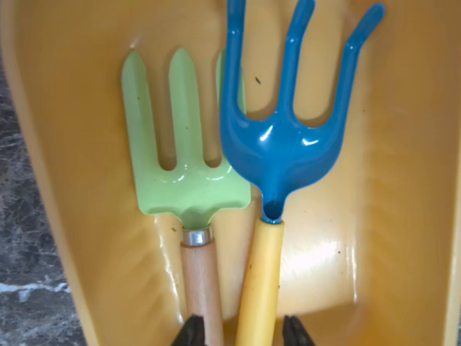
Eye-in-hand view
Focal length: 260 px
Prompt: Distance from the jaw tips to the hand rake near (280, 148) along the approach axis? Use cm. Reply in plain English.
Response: Moving straight along its axis, the tool tip reaches the level of the hand rake near (280, 148) after 7.5 cm.

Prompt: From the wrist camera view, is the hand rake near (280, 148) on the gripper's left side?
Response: No.

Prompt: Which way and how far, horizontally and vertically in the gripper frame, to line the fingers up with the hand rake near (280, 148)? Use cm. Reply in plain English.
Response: The alignment correction needed for the hand rake near (280, 148) in gripper coordinates is 2.2 cm right and 4.1 cm up.

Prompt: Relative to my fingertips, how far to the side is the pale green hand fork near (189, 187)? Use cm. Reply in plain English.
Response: For the fingers to line up with the pale green hand fork near (189, 187), the hand should shift 3.3 cm left.

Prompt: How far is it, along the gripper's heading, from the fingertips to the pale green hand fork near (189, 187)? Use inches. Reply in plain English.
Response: The along-axis distance from the fingertips to the pale green hand fork near (189, 187) works out to 3.1 in.

